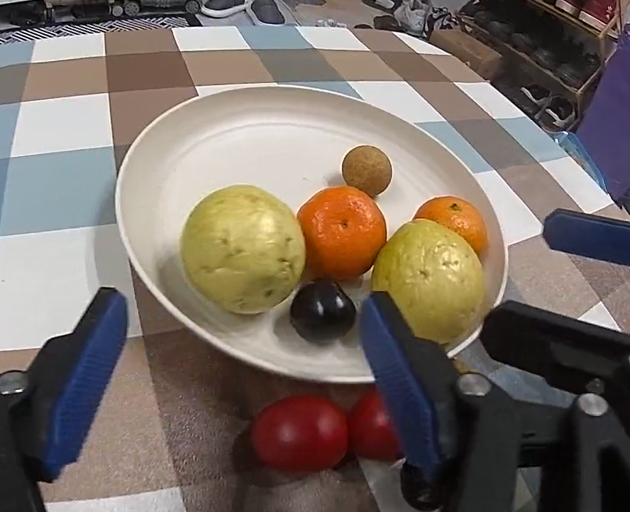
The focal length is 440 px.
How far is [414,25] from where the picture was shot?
173.0 cm

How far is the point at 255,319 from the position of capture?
181 millimetres

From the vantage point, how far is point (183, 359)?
0.166 meters

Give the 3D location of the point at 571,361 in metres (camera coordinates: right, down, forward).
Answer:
(0.069, 0.031, 0.101)

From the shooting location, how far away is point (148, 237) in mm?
185

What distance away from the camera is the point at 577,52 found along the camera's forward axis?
1250mm

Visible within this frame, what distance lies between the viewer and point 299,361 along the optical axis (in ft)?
0.560

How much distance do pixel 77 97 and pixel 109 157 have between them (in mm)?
76

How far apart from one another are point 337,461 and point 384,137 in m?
0.204

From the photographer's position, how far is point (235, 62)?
1.088 feet

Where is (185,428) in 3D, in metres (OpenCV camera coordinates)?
(-0.045, 0.066, 0.148)

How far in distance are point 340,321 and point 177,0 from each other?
5.431ft

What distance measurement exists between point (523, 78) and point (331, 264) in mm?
1631

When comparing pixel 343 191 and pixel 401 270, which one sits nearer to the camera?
pixel 401 270

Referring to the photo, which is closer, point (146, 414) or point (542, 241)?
point (146, 414)

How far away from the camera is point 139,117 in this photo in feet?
0.842

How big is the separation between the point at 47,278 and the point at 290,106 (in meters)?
0.181

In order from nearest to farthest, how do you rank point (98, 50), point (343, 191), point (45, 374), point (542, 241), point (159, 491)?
point (45, 374) → point (159, 491) → point (343, 191) → point (542, 241) → point (98, 50)

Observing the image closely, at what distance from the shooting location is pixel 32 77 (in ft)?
0.855

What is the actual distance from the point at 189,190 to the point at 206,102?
0.193 feet

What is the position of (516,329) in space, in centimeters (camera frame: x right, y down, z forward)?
(6.0, 2.4, 11.9)

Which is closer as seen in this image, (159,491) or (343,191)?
(159,491)

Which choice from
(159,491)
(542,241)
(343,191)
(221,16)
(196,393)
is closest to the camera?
(159,491)
